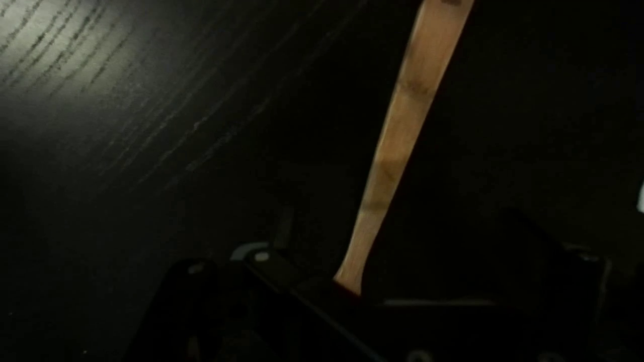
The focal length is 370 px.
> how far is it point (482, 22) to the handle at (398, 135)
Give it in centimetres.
6.6cm.
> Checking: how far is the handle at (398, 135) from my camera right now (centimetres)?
19.4cm.
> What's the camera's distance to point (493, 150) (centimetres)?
20.5cm.
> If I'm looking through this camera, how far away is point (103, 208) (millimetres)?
204mm.
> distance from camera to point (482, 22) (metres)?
0.177m.
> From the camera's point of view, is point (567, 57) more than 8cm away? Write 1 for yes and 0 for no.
1
